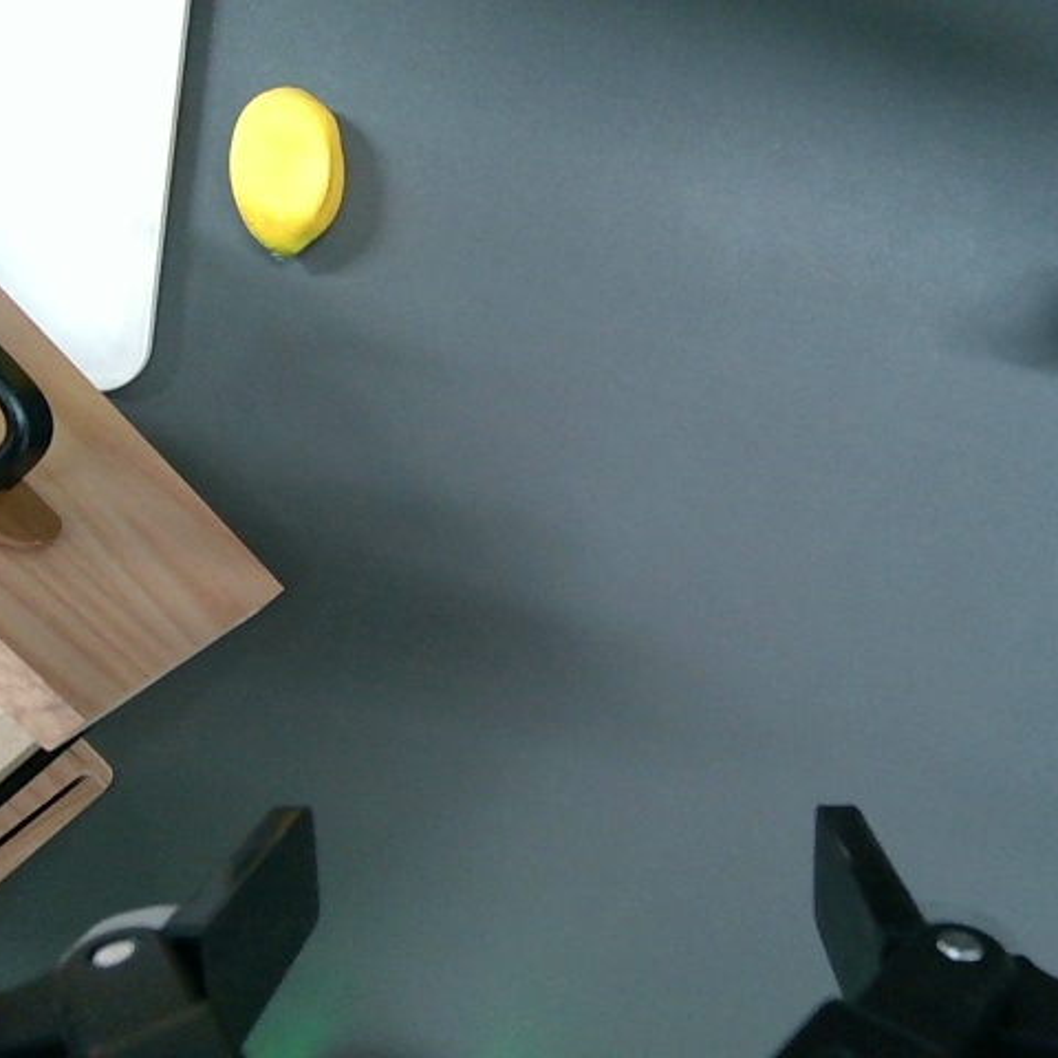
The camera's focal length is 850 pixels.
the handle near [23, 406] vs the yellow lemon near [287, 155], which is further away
The yellow lemon.
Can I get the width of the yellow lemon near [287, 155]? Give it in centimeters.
~5.8 cm.
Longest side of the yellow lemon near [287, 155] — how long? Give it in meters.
~0.086 m.
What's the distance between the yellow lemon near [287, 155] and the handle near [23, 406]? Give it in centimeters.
~25.2 cm.
